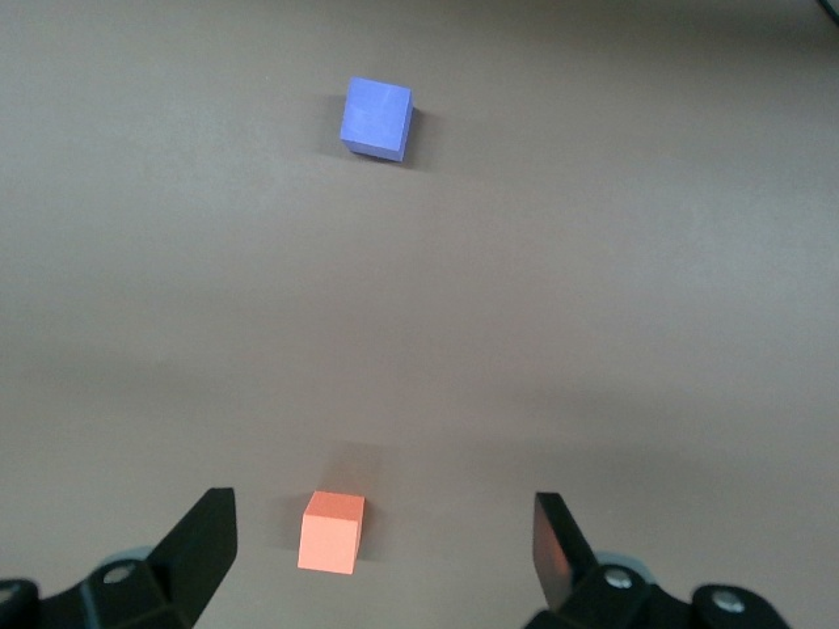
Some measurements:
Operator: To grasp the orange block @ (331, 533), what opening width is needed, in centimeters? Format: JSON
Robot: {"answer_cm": 6.4}
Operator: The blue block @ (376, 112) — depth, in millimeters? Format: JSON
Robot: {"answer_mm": 494}
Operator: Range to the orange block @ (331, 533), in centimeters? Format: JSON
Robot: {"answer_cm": 55.2}
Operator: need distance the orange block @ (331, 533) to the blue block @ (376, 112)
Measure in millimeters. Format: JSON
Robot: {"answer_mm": 445}
